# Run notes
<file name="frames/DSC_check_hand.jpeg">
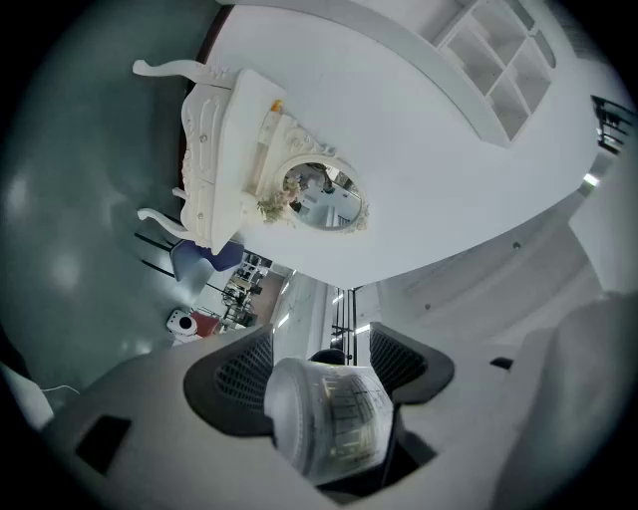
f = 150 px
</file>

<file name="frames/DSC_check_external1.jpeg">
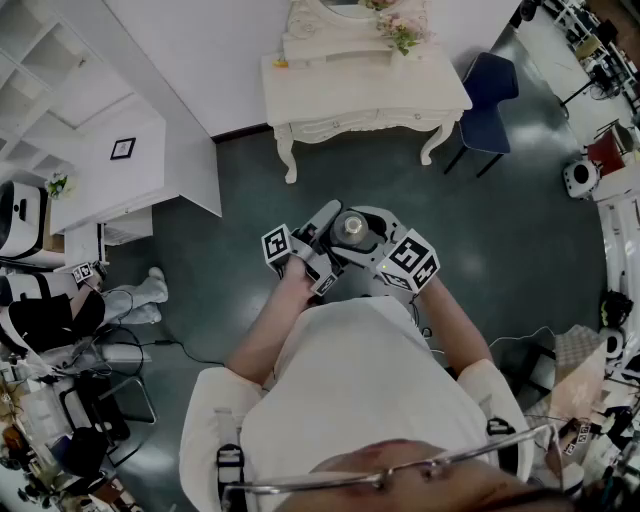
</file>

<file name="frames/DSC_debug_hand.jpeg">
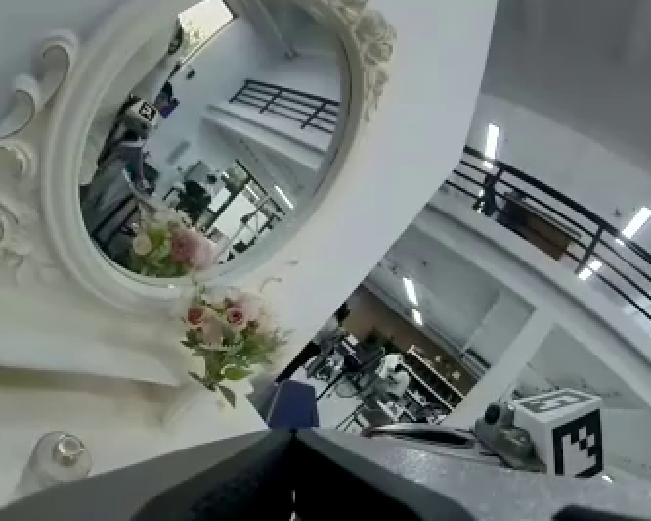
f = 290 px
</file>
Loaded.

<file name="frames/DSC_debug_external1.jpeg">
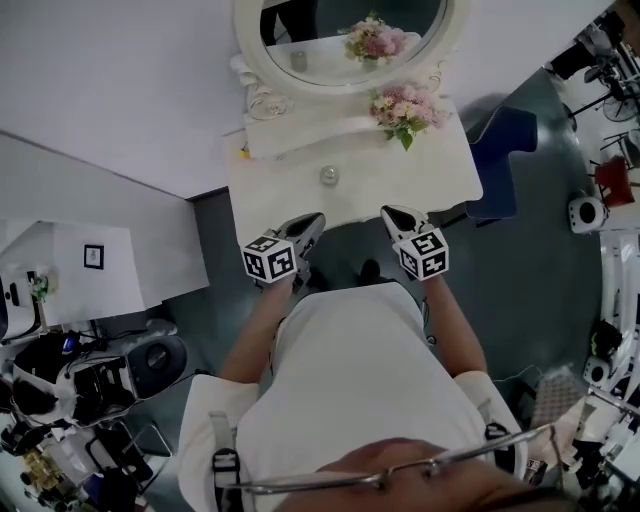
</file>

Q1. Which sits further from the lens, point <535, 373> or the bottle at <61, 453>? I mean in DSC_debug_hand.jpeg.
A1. Point <535, 373>

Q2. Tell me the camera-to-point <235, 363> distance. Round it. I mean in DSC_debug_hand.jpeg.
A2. 47 cm

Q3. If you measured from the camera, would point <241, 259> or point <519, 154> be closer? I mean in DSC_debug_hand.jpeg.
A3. Point <241, 259>

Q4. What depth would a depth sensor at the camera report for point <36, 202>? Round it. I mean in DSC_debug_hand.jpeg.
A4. 26 cm

